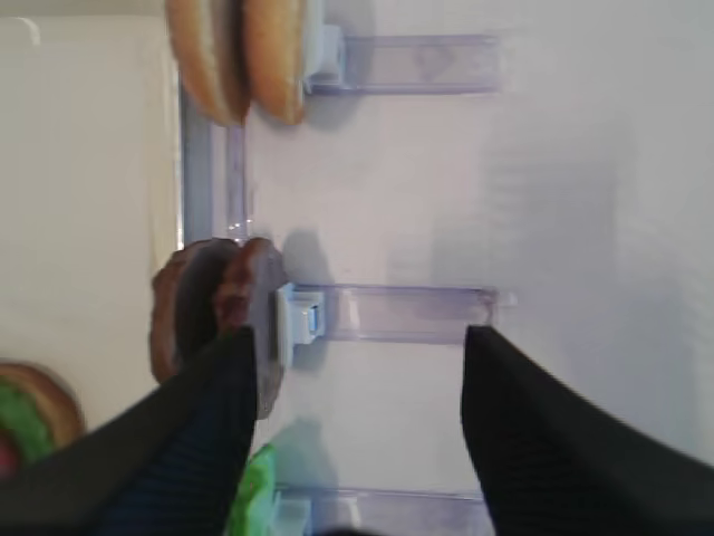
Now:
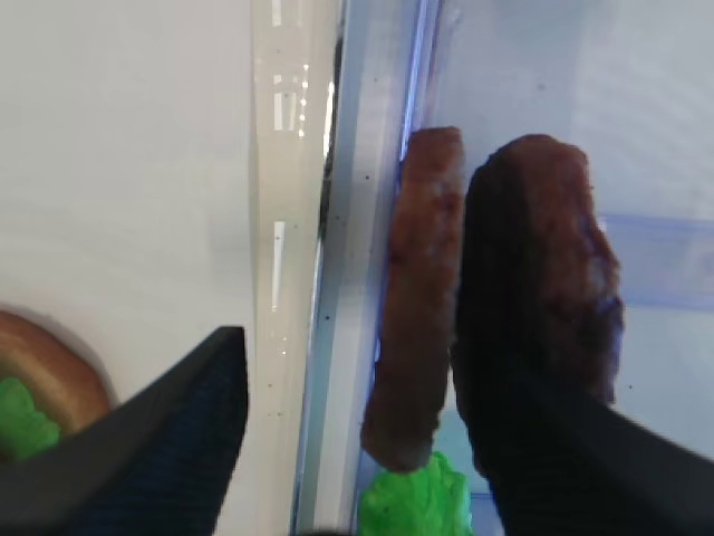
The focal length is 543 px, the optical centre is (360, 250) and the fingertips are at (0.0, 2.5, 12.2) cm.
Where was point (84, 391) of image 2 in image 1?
[63, 409]
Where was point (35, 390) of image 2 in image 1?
[35, 405]
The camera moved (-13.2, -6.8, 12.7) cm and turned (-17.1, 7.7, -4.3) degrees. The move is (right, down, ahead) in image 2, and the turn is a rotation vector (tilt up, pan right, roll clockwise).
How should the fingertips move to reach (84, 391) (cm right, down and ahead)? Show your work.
Same point in image 1: (63, 409)
Lens distortion: small
Without the rotation = (63, 409) rotated by (17.1, -7.7, 4.3) degrees = (-32, 223)
Parallax in y = 223 − 391 = -168 px
Pixels from centre = 223 − 250 = -27 px
Depth = (focal length × move down − pixels from centre × move ahead) ÷ parallax = (543 × (-6.8) − (-27) × 12.7) ÷ (-168) = (-3692.4 − (-342.9)) ÷ (-168) = -3349.5 ÷ (-168) = 19.9 cm
Right of the camera = (x − centre x) × depth ÷ focal length = (84 − 360) × 19.9 ÷ 543 = -10.1 cm
Down from the camera = (y − centre y) × depth ÷ focal length = (391 − 250) × 19.9 ÷ 543 = 5.2 cm
From the fingertips = (right, down, depth) − fingertips = (-10.1, 5.2, 19.9) − (0.0, 2.5, 12.2) = (-10.1, 2.7, 7.7) cm
Between the fingers? no
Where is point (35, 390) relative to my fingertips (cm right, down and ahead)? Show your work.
Same point in image 1: (35, 405)
Lens distortion: small
Without the rotation = (35, 405) rotated by (17.1, -7.7, 4.3) degrees = (-65, 217)
Parallax in y = 217 − 390 = -173 px
Pixels from centre = 217 − 250 = -33 px
Depth = (focal length × move down − pixels from centre × move ahead) ÷ parallax = (543 × (-6.8) − (-33) × 12.7) ÷ (-173) = (-3692.4 − (-419.1)) ÷ (-173) = -3273.3 ÷ (-173) = 18.9 cm
Right of the camera = (x − centre x) × depth ÷ focal length = (35 − 360) × 18.9 ÷ 543 = -11.3 cm
Down from the camera = (y − centre y) × depth ÷ focal length = (390 − 250) × 18.9 ÷ 543 = 4.9 cm
From the fingertips = (right, down, depth) − fingertips = (-11.3, 4.9, 18.9) − (0.0, 2.5, 12.2) = (-11.3, 2.4, 6.7) cm
Between the fingers? no
